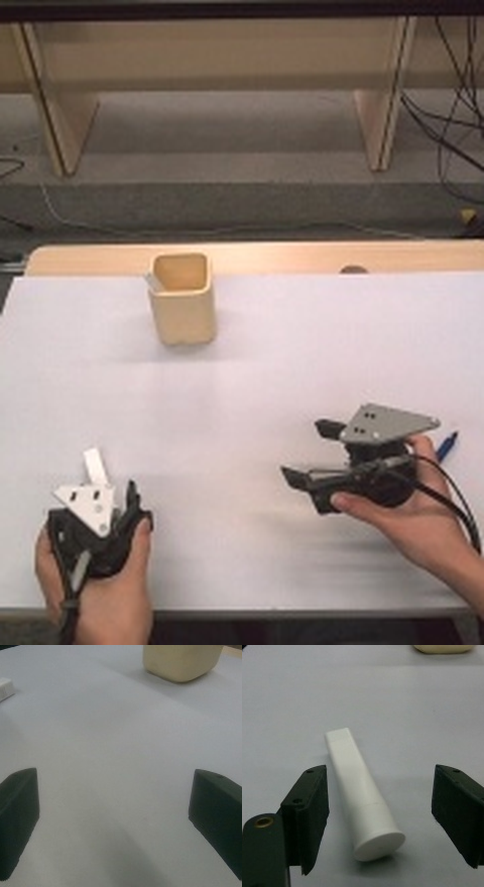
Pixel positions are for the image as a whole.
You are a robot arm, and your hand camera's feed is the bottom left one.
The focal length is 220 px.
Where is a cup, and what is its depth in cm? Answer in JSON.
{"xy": [181, 660], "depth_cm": 26.3}
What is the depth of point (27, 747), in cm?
21.8
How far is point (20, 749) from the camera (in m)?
0.217
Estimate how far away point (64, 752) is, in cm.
21.0
